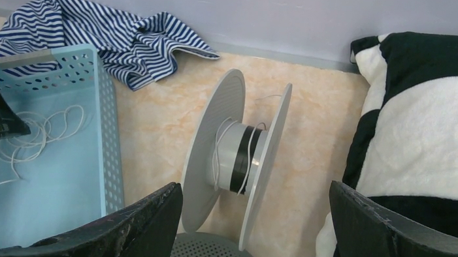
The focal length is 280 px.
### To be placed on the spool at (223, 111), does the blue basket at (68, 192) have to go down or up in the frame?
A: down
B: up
B

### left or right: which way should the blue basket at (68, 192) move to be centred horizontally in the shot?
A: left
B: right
B

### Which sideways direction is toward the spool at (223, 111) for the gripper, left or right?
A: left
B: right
A

